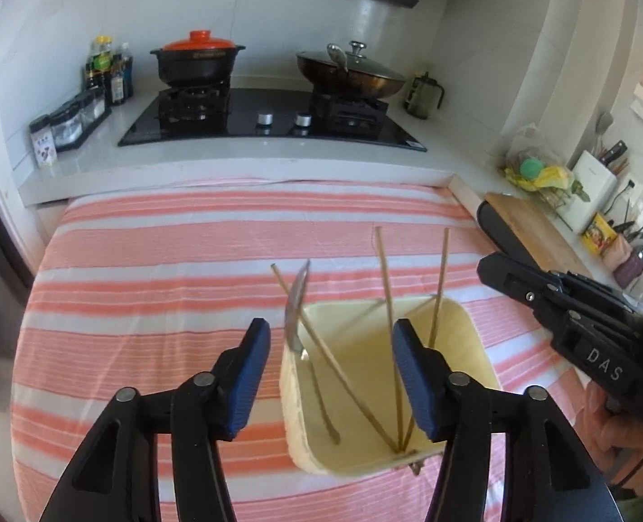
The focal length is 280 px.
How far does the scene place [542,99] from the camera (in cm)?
57.5

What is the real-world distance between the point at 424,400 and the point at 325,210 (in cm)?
43.7

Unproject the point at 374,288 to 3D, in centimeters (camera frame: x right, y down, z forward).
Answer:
(7.4, 3.9, 38.9)

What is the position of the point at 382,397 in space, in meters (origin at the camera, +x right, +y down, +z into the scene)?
(0.066, 0.150, 0.276)

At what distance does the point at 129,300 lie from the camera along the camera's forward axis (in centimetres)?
29.1

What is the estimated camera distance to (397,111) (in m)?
0.929

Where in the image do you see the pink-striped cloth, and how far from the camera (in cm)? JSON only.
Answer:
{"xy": [174, 271], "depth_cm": 33.8}

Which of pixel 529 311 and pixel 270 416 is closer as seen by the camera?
pixel 270 416

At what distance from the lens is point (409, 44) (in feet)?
2.676

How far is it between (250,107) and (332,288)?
0.561m

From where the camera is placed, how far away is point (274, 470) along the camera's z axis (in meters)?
0.210

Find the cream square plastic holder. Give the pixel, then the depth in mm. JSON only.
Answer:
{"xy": [467, 339], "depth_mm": 216}

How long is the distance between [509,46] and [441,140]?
430 millimetres

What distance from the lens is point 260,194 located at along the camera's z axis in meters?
0.484

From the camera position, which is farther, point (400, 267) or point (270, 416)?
point (400, 267)

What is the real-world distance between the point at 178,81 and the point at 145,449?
0.731 m

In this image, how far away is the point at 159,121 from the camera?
20.61 inches

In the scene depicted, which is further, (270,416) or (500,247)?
(500,247)

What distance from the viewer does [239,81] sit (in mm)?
797

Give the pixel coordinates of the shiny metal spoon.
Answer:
(294, 310)
